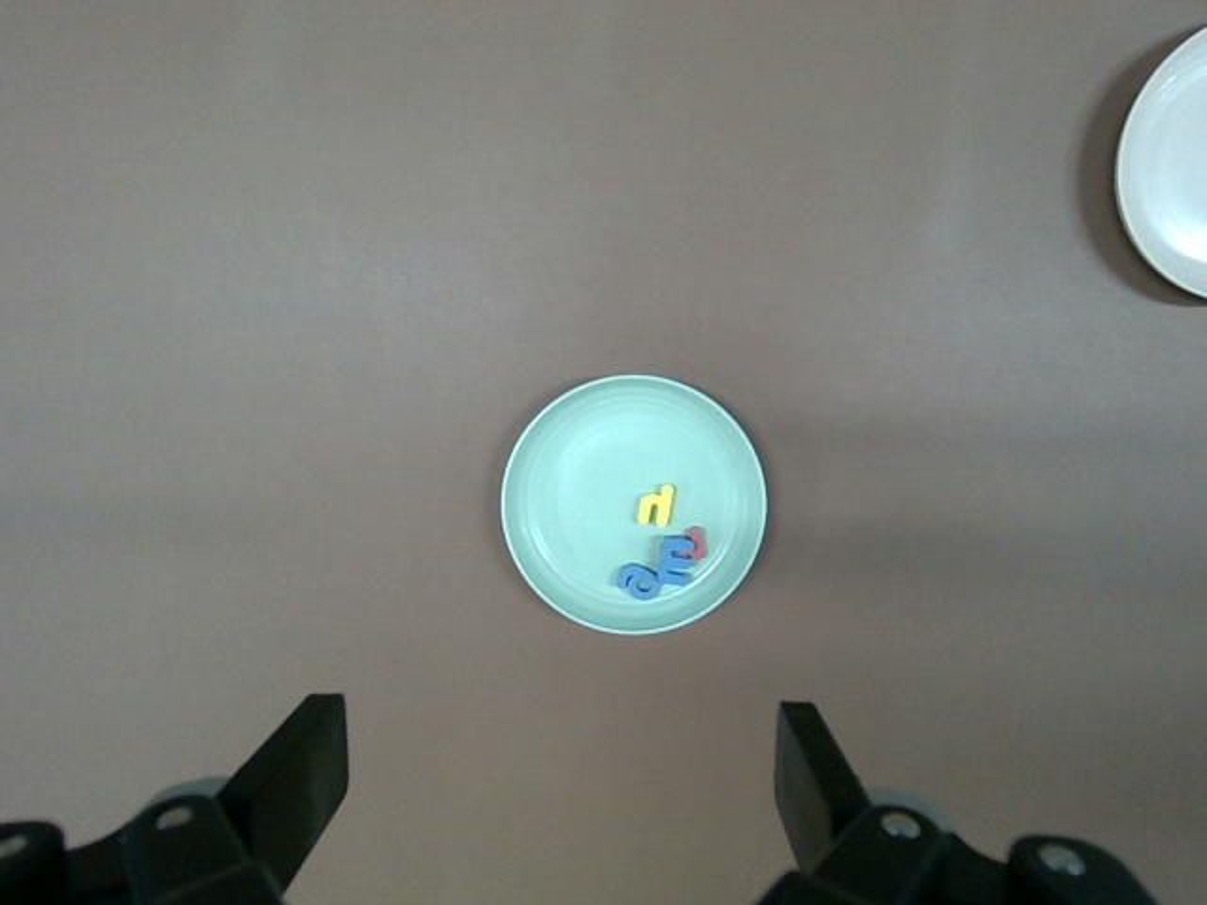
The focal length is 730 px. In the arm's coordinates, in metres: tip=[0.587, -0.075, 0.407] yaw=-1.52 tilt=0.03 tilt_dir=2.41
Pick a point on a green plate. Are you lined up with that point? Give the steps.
Green plate: pixel (568, 455)
Where the gripper would land: (606, 484)
Error right in the picture ≈ -0.029 m
Error up in the picture ≈ 0.023 m
Picture right, in the arm's axes = (cos(yaw), sin(yaw)) = (cos(-1.52), sin(-1.52)) = (0.051, -0.999)
Picture up, in the arm's axes = (-sin(yaw), cos(yaw)) = (0.999, 0.051)
Move = error right · picture right + error up · picture up = -0.029 · (0.051, -0.999) + 0.023 · (0.999, 0.051) = (0.021, 0.030) m
Target = tip + move = (0.587, -0.075) + (0.021, 0.030) = (0.608, -0.045) m
Distance to move = √(0.021² + 0.030²) = 0.037 m
Lined up (within 0.02 m)? 0.037 ≥ 0.02, so no
